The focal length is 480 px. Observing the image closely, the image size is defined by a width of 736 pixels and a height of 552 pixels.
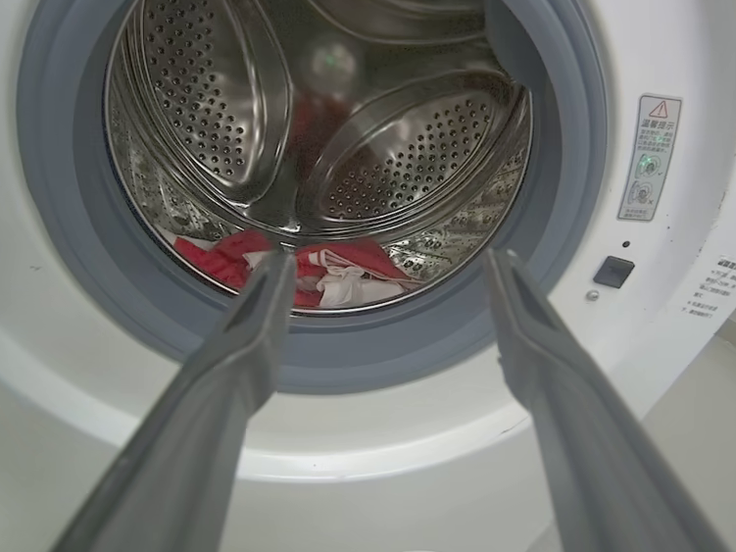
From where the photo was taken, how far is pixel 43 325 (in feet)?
1.111

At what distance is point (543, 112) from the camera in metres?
0.290

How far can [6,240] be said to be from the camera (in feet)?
0.986

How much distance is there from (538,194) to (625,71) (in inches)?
3.68

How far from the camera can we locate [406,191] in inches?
28.48

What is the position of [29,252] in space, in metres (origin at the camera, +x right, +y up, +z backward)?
(-0.208, 0.015, -0.306)

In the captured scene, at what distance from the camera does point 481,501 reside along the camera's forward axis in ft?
1.482

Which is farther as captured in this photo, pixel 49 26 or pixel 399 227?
pixel 399 227

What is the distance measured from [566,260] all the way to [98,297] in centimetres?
31.1

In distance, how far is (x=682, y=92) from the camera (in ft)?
0.846

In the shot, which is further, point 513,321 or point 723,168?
point 723,168

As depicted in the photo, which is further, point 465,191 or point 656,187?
point 465,191

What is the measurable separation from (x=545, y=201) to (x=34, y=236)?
1.049 ft

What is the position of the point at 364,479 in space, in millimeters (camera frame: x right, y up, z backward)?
(-3, -170, -418)

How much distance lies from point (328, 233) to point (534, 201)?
1.504 feet

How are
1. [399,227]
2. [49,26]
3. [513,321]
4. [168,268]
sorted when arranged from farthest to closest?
[399,227], [168,268], [49,26], [513,321]

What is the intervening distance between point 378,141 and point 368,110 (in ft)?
0.158

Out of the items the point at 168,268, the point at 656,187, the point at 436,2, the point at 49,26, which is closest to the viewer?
the point at 49,26

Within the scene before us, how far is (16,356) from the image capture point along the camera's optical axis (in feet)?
1.127

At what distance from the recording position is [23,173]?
27.6cm

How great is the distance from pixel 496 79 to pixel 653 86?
1.337 feet

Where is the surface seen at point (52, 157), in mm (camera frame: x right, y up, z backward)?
(-175, 66, -271)

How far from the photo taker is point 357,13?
1.863ft
